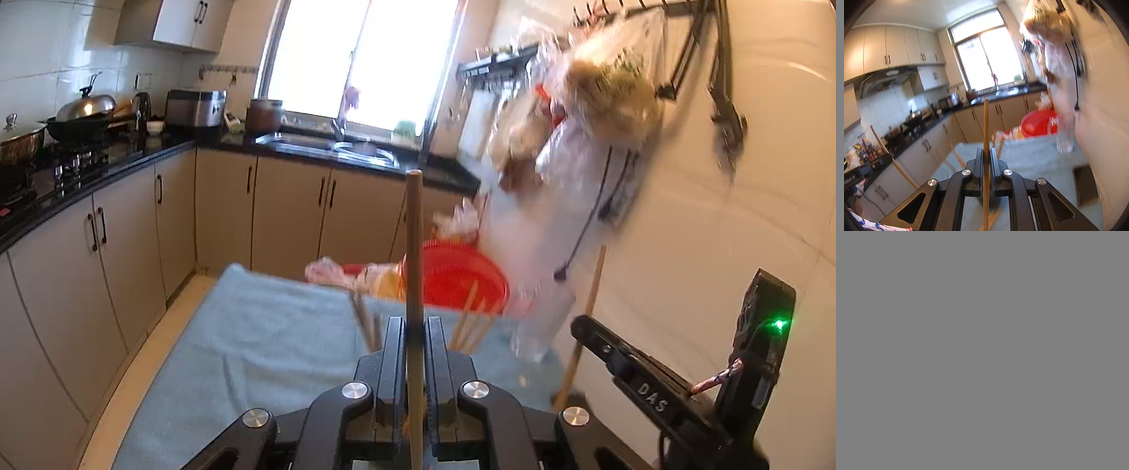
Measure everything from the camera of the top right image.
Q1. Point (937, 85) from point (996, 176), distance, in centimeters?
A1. 202.8

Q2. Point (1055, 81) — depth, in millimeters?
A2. 772

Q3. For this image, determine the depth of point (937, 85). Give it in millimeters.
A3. 1762

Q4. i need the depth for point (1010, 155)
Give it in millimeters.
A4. 484

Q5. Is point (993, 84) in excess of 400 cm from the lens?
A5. No.

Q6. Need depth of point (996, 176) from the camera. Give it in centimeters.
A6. 7.6

